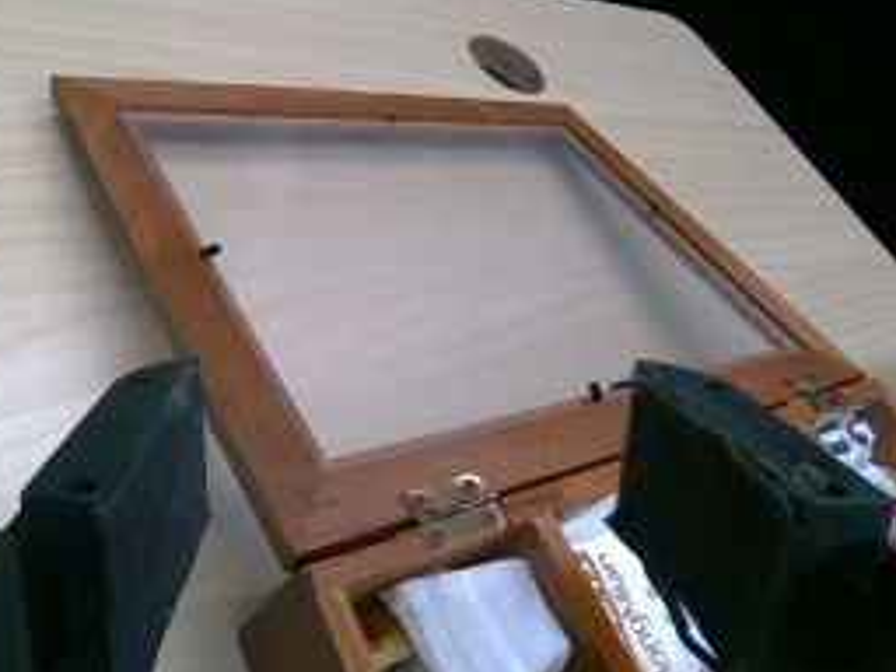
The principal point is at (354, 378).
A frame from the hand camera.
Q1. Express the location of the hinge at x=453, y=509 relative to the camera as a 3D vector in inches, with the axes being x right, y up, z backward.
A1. (0.9, -1.2, -7.1)

